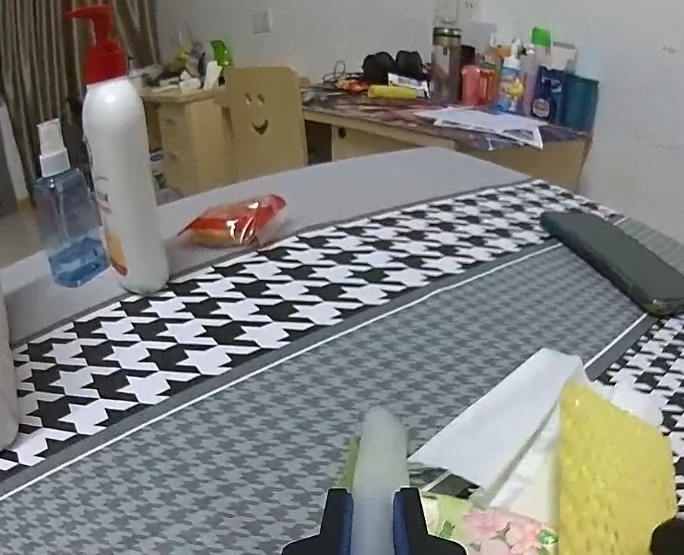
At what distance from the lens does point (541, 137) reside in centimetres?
84.6

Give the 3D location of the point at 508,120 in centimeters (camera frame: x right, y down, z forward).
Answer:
(35.9, -36.7, 96.3)

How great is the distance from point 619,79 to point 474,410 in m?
1.133

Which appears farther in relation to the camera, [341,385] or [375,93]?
[375,93]

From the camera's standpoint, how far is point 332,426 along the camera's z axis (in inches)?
7.73

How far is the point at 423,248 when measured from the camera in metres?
0.354

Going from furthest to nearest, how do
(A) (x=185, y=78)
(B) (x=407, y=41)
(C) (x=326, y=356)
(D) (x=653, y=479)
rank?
(A) (x=185, y=78), (B) (x=407, y=41), (C) (x=326, y=356), (D) (x=653, y=479)

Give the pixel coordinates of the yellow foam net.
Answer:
(614, 499)

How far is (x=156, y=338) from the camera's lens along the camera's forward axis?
0.841ft

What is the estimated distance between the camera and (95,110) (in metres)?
0.244

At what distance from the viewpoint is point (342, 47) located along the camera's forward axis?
1.686m

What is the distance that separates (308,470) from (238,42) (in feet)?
8.330

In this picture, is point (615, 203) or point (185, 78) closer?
point (615, 203)

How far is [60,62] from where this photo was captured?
2726 millimetres

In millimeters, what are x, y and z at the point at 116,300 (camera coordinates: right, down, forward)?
(-156, 9, 297)

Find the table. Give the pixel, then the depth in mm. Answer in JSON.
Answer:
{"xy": [232, 385], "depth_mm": 220}

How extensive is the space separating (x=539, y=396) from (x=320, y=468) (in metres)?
0.105

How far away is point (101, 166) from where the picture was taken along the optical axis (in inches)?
10.11

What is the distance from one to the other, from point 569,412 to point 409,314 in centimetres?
13.2
